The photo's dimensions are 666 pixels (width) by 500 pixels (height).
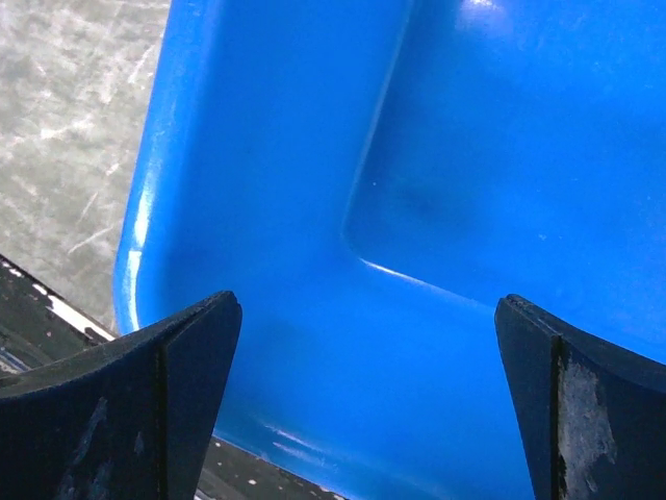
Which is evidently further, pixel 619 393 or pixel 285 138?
pixel 285 138

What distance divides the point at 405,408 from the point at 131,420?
0.096 metres

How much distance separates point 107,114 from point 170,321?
0.220 metres

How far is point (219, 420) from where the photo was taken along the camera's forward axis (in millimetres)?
144

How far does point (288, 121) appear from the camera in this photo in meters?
0.168

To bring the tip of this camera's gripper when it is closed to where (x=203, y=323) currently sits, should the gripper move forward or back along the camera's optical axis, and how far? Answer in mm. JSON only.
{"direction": "back", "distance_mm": 23}

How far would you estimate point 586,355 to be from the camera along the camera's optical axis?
83 millimetres

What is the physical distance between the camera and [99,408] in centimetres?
8.2

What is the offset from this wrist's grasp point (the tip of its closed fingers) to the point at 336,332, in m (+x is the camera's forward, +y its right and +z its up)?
(0.043, -0.009, -0.017)

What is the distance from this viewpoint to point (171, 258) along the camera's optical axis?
0.470 feet

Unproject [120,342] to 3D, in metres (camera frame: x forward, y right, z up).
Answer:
(0.107, -0.047, -0.021)

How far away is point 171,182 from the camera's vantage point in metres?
0.135

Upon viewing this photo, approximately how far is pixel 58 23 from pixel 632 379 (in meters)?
0.346

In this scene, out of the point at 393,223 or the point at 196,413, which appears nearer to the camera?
the point at 196,413

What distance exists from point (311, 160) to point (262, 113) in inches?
1.70

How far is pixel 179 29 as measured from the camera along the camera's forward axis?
124 millimetres

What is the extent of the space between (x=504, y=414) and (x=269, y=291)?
105mm

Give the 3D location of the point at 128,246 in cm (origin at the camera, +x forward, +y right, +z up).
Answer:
(14.0, -6.0, 0.1)

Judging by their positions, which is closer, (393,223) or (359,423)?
(359,423)

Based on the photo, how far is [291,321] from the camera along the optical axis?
0.188m

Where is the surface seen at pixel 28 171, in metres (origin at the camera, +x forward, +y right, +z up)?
(0.315, -0.197, 0.051)

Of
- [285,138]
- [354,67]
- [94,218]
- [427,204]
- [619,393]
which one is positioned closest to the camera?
[619,393]

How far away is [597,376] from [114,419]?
0.087 m

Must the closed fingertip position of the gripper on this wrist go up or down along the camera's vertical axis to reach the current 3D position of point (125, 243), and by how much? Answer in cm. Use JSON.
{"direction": "up", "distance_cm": 2.0}

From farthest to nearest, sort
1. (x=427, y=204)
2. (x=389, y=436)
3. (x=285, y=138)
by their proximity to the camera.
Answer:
(x=427, y=204) > (x=285, y=138) > (x=389, y=436)

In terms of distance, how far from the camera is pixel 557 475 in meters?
0.093

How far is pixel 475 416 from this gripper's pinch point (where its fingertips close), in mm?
61
